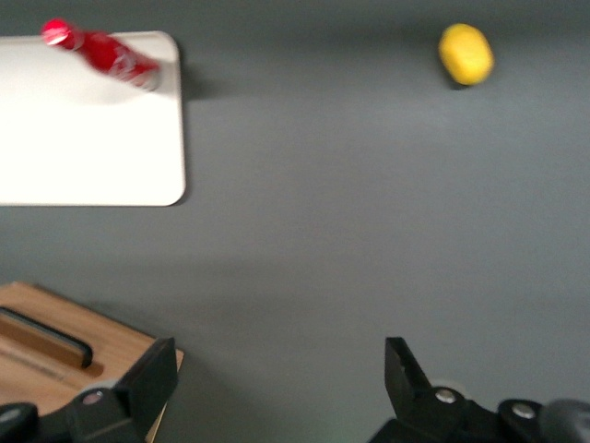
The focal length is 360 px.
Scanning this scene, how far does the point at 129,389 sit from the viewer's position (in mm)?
106

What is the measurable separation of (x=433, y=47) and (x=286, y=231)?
0.355 metres

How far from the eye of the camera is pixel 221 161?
1.887ft

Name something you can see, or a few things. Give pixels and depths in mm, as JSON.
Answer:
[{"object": "cabinet", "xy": [121, 346], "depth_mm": 588}]

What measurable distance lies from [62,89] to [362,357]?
673 millimetres

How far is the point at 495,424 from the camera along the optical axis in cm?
9.1

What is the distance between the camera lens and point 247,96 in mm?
554

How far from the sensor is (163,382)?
0.129m

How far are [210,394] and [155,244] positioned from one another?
0.970 ft

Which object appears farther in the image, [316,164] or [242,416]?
[242,416]

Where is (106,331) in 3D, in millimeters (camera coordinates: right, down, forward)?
(-332, 189, 607)

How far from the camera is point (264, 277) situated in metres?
0.602

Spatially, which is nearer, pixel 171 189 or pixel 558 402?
pixel 558 402

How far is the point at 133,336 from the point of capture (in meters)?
0.624

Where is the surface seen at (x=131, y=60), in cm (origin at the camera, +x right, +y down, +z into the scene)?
(-23.0, -22.1, 48.2)

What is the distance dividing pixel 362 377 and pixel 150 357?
56.6cm

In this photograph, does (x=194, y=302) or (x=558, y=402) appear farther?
(x=194, y=302)

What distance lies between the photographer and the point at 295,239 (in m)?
0.586
